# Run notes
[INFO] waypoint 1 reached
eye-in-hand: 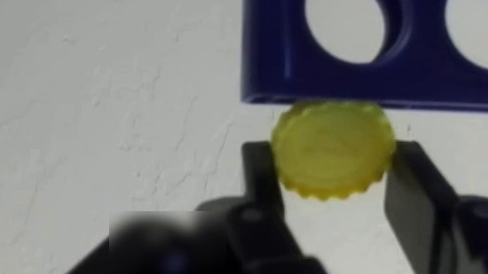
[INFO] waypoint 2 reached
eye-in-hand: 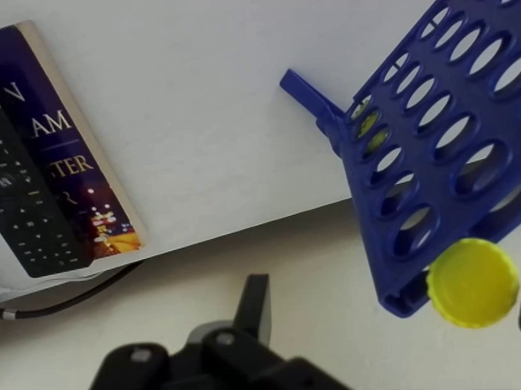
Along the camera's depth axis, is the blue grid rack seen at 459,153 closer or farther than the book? Closer
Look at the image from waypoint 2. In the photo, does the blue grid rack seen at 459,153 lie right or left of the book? Right
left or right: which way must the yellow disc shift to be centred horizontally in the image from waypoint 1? Left
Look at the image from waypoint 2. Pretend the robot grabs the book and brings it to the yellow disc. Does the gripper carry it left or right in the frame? Right
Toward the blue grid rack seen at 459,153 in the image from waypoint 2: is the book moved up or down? Down
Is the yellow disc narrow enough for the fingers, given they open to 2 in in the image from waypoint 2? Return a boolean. True
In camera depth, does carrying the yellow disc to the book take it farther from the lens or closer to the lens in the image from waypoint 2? Farther
